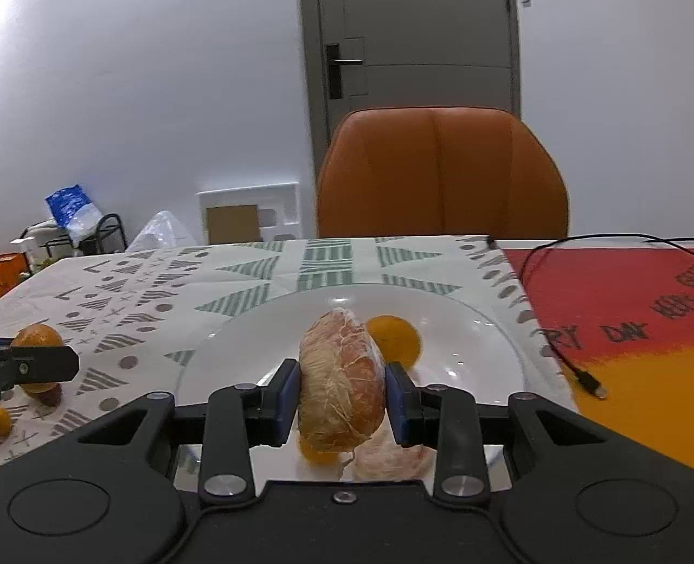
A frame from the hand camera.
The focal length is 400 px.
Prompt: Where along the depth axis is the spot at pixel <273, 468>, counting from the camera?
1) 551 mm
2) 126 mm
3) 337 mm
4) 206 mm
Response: 4) 206 mm

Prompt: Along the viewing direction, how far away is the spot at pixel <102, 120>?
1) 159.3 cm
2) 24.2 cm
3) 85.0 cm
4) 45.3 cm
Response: 1) 159.3 cm

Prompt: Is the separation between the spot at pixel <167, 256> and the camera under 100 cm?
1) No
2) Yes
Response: 2) Yes

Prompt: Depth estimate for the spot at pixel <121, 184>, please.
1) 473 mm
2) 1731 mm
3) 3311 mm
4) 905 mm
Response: 2) 1731 mm

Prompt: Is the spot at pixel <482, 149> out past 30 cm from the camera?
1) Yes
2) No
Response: 1) Yes

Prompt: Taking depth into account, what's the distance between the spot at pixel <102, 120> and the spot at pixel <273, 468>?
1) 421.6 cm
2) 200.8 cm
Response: 2) 200.8 cm

